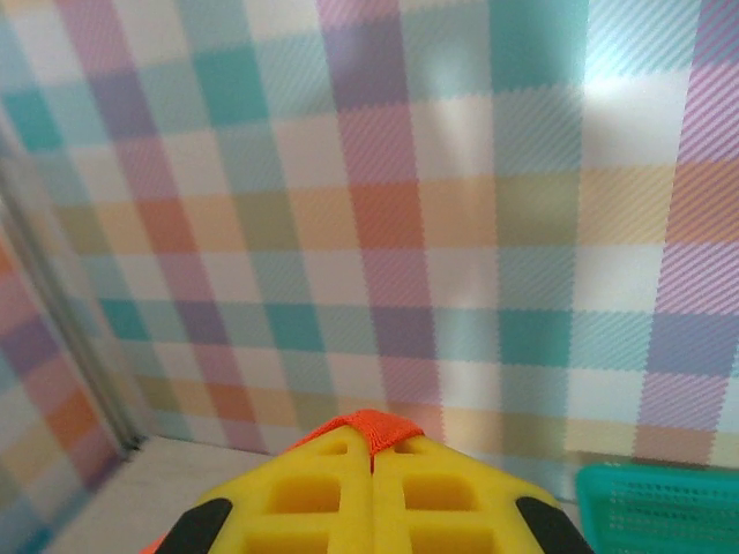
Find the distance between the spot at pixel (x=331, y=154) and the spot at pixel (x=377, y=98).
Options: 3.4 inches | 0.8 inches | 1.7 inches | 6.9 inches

3.4 inches

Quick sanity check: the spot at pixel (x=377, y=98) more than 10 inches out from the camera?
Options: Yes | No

Yes

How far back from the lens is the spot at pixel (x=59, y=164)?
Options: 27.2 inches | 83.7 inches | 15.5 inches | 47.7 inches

27.2 inches

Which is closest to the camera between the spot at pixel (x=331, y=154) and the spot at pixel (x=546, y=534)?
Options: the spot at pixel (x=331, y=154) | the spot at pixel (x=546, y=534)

the spot at pixel (x=546, y=534)

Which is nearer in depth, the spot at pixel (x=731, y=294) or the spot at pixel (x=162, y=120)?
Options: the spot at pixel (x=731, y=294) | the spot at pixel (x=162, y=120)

the spot at pixel (x=731, y=294)

